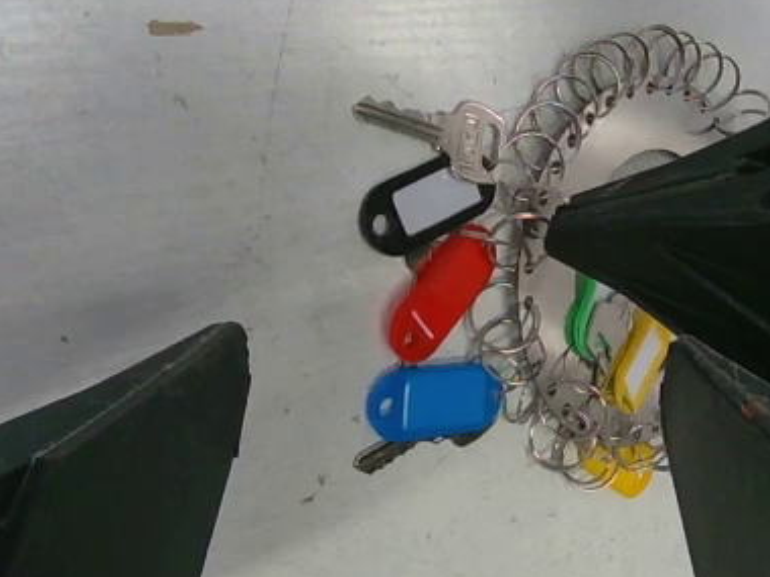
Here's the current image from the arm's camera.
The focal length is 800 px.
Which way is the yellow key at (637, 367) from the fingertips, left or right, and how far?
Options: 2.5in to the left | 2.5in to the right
2.5in to the right
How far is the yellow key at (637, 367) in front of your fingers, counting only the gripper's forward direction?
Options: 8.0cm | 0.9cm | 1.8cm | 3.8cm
8.0cm
